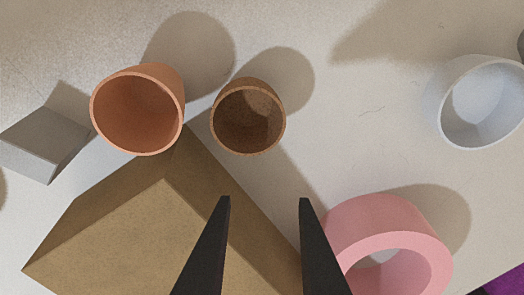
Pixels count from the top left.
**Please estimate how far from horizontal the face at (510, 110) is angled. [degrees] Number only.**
84

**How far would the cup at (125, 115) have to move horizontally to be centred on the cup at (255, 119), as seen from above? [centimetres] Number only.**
6

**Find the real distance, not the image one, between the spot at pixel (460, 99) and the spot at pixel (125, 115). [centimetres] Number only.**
24

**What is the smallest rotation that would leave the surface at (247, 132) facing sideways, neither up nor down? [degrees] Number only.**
12

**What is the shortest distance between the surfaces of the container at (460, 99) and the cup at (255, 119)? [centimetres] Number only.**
11

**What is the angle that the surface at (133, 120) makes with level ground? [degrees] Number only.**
81

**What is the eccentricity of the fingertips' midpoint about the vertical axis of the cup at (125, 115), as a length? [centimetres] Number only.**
7

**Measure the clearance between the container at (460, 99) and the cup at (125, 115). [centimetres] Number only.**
17

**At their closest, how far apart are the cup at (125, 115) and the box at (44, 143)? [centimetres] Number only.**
4

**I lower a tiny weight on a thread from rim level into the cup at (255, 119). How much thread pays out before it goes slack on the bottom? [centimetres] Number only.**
4

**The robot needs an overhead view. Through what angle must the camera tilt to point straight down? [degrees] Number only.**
28

